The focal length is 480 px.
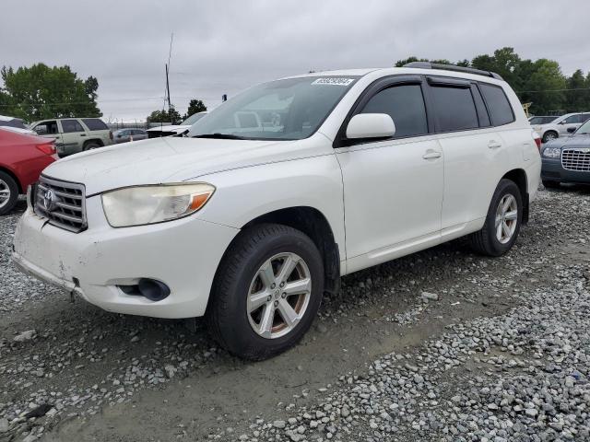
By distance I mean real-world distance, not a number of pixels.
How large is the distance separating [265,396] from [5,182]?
20.9 feet

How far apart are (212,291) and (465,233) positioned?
2.57m

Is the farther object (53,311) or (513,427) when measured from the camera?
(53,311)

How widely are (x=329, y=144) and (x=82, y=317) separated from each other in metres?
2.24

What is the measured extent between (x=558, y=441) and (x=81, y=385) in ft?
8.13

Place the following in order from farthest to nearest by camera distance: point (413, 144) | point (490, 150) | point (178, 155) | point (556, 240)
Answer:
1. point (556, 240)
2. point (490, 150)
3. point (413, 144)
4. point (178, 155)

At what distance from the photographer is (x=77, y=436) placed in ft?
7.57

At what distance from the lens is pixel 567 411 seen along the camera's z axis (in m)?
2.38

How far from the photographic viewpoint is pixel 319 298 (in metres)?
3.09

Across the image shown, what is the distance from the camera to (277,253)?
9.15ft

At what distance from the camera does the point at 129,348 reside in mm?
3127

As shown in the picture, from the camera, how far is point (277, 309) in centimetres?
292

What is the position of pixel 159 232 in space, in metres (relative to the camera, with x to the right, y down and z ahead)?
(-0.68, 0.06, 2.41)

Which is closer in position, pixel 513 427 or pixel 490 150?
pixel 513 427

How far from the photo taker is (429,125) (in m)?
3.90

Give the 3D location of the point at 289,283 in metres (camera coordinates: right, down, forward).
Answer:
(-0.04, 0.38, 2.94)

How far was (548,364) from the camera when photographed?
9.28ft

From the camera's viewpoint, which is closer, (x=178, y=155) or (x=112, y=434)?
(x=112, y=434)

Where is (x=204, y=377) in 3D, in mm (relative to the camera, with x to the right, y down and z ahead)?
(-529, 910, 2793)

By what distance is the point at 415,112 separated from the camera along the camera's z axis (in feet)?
12.6

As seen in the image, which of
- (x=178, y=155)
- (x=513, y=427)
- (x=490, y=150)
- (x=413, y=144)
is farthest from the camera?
(x=490, y=150)

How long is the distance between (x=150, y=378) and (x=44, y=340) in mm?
1006

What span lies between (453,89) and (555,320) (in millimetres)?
2137
